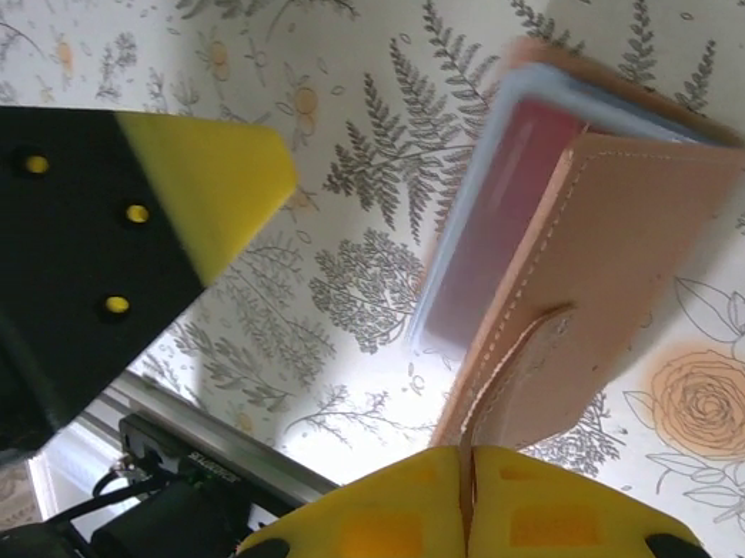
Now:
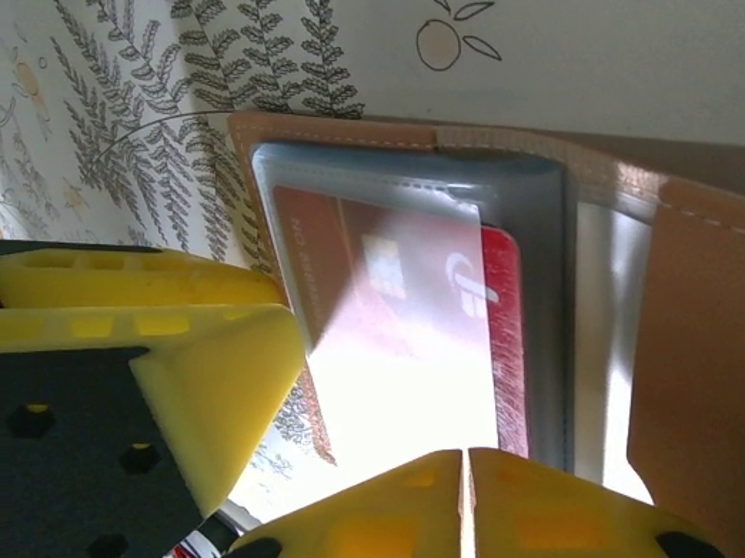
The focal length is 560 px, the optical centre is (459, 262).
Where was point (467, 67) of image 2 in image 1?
out of view
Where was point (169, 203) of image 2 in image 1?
[443, 209]
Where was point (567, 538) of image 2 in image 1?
on the gripper
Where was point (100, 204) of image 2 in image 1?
[337, 208]
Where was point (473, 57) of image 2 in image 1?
out of view
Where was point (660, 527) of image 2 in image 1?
on the gripper
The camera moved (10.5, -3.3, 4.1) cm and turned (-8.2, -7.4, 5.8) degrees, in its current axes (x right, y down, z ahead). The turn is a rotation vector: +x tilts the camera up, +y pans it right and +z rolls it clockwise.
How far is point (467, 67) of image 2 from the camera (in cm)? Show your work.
In image 1: out of view, so can't triangulate
Depth ≈ 8.6 cm
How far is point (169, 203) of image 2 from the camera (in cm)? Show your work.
In image 1: (443, 209)
Lens distortion: small
Without the rotation = (443, 209) rotated by (8.2, 7.4, -5.8) degrees = (506, 124)
Disparity in x = 506 - 169 = 337 px
Pixels from centre = 506 - 459 = 47 px
Depth = (focal length * move right - pixels from centre * move ahead) / disparity = (560 * 10.5 - 47 * 4.1) / 337 = (5880 - 192.7) / 337 = 5687.3 / 337 = 16.9 cm
